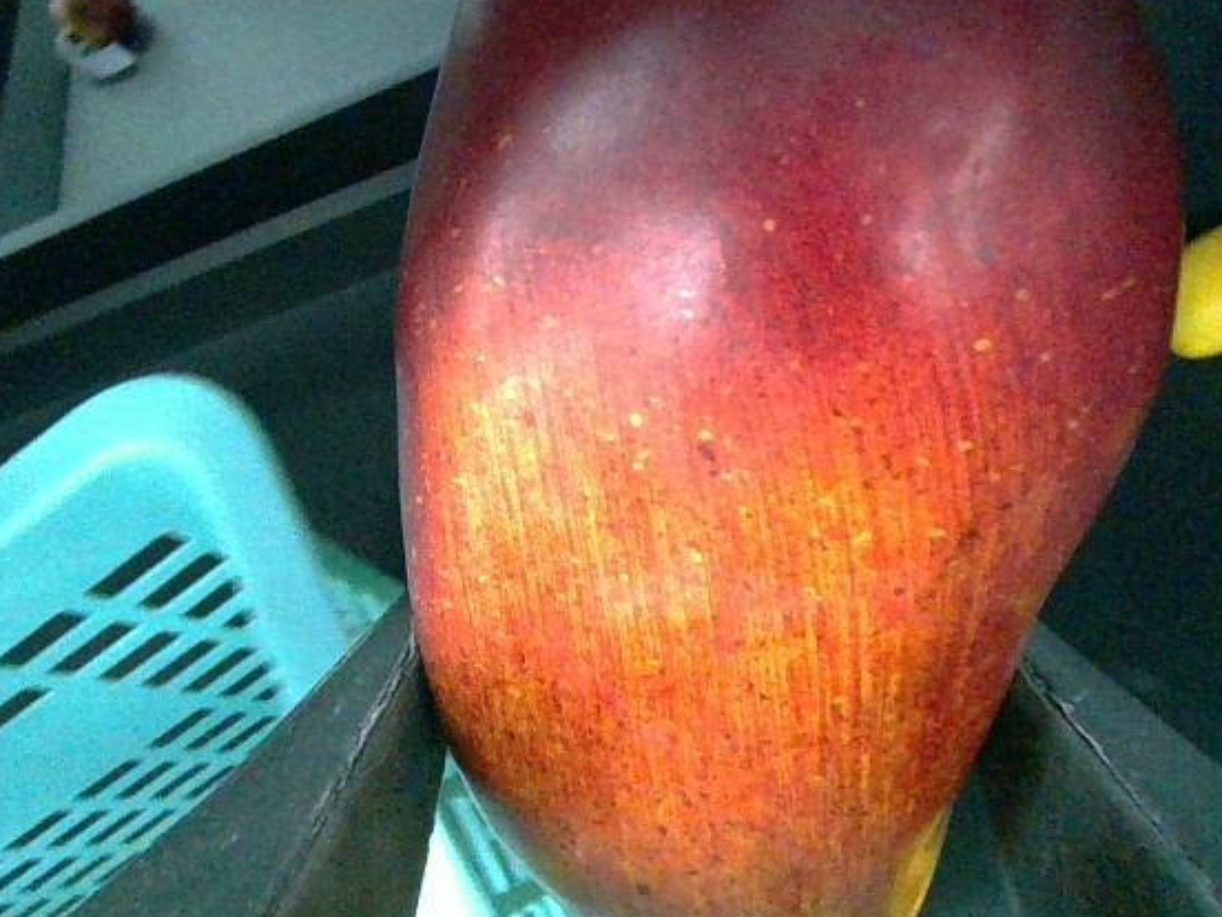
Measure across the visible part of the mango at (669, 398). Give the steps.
Actual size ≈ 6.1 cm
Edge pixels: (399, 398), (1152, 398)
Apparent size = 1152 - 399 = 753 px
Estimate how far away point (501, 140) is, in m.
0.067
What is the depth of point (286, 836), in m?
0.062
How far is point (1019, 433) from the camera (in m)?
0.063
